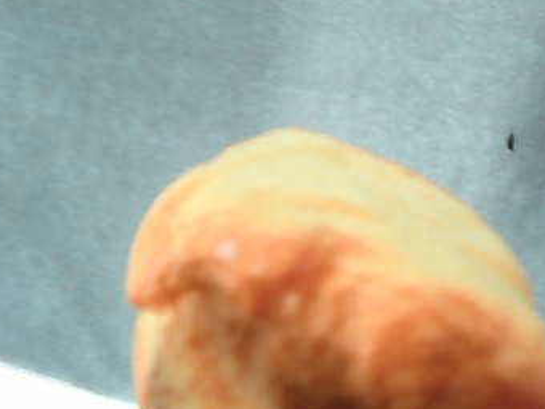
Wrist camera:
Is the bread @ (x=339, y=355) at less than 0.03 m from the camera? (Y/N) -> N
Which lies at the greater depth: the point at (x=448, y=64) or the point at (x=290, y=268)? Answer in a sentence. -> The point at (x=448, y=64) is further.
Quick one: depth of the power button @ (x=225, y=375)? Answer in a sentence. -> I don't see any power button in this image.
